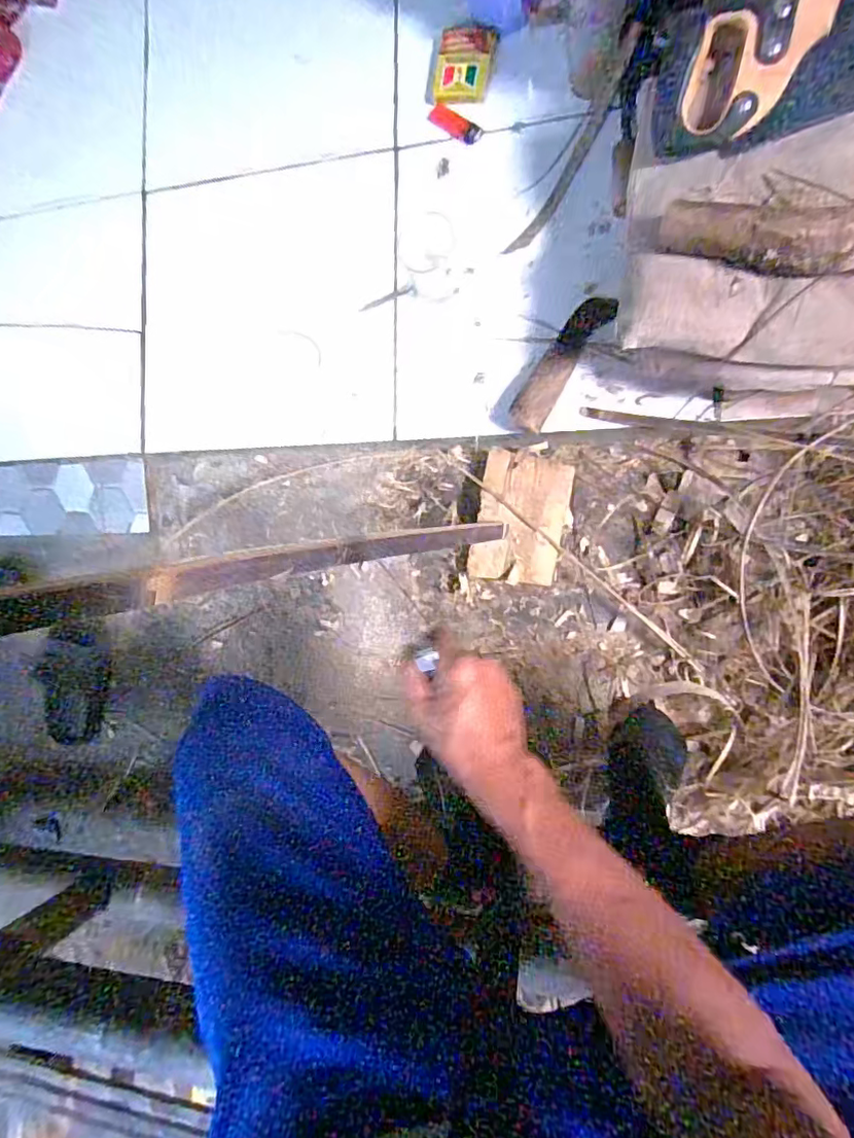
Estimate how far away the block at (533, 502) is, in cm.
76.0
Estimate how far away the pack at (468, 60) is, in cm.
74.5
